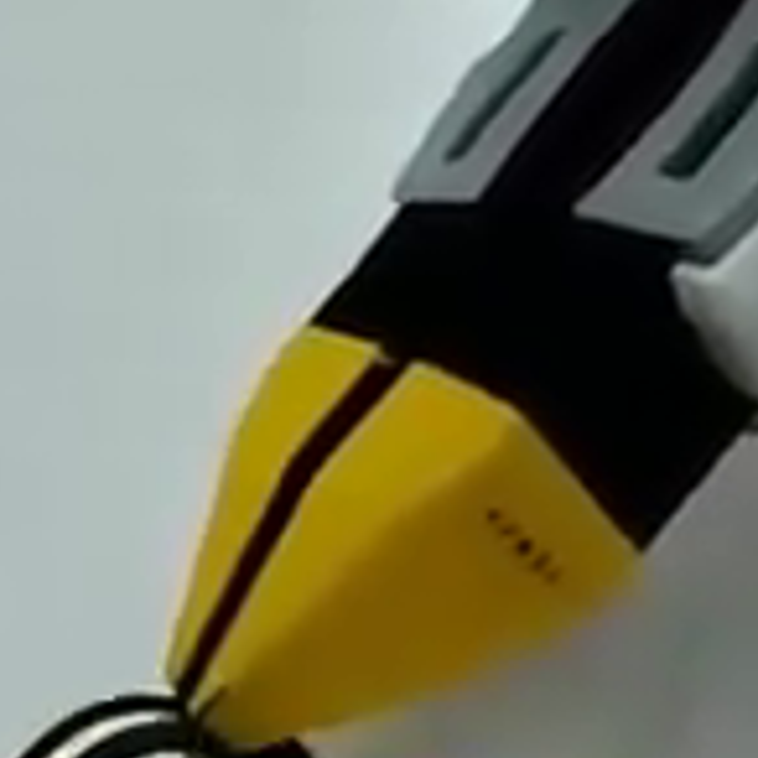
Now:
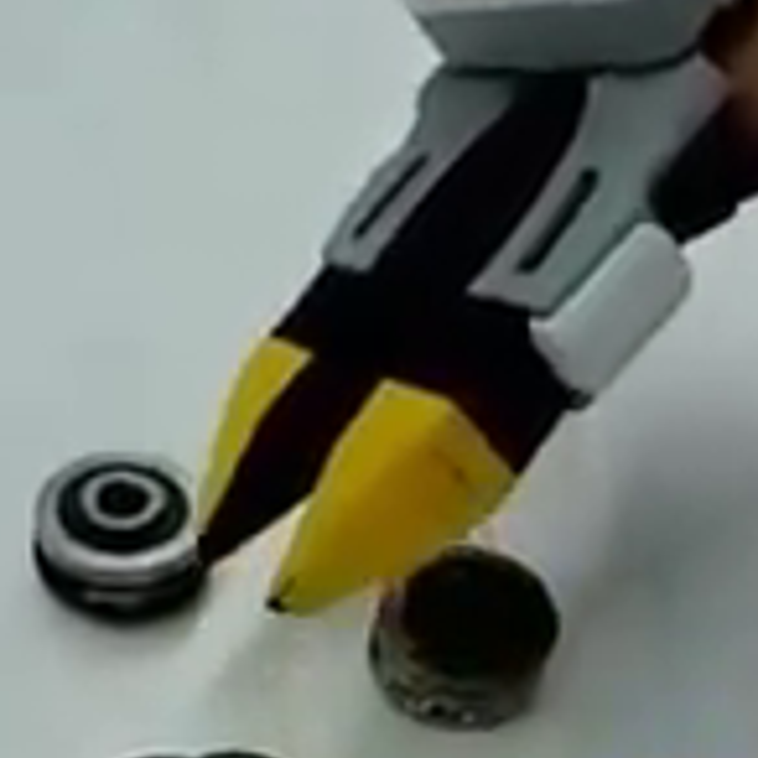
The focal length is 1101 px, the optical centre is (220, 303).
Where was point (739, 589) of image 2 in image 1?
out of view
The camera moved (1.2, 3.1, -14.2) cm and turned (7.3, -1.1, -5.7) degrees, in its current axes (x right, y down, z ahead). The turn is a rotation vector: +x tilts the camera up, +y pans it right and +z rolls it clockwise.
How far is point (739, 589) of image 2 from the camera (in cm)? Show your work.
In image 1: out of view, so can't triangulate
Depth by eye ≈ 26.2 cm
